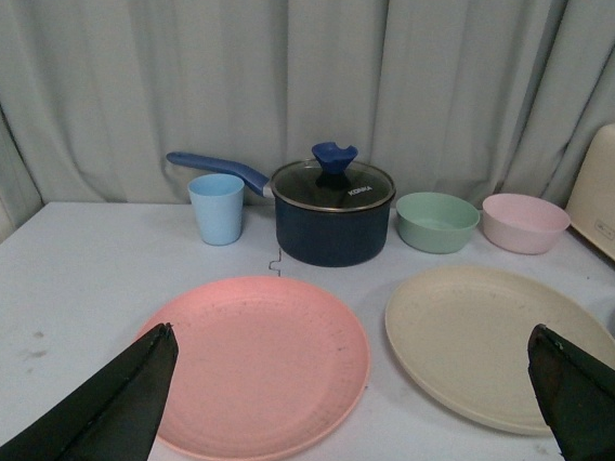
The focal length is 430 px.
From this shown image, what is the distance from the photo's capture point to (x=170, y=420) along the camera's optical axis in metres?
0.36

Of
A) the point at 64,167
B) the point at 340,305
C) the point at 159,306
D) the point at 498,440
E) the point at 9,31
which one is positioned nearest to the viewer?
the point at 498,440

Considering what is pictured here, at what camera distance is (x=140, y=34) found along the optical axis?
55.6cm

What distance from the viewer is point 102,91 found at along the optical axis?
0.59 metres

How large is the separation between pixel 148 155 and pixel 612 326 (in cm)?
64.4

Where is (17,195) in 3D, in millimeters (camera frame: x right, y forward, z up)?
(-441, 649, 54)

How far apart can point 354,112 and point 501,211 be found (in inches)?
11.06

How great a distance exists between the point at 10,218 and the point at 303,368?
0.51 meters

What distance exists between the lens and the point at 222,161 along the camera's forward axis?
25.17 inches

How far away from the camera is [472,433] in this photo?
36.1cm

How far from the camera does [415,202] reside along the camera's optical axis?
0.67m

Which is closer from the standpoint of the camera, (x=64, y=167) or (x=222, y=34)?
(x=222, y=34)

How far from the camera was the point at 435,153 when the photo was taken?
640mm

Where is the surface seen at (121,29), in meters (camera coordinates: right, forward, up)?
(-0.236, 0.548, 0.256)

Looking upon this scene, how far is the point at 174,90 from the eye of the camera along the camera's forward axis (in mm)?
599

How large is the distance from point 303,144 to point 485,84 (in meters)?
0.27

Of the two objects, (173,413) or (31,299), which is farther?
(31,299)

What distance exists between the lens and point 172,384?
399 millimetres

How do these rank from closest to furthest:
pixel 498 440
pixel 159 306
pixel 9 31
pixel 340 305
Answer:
pixel 498 440 → pixel 340 305 → pixel 159 306 → pixel 9 31

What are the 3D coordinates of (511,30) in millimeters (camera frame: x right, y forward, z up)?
(264, 561, 259)

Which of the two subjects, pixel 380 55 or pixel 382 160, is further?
pixel 382 160

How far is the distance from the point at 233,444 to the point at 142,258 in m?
0.32

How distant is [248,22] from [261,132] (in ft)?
0.48
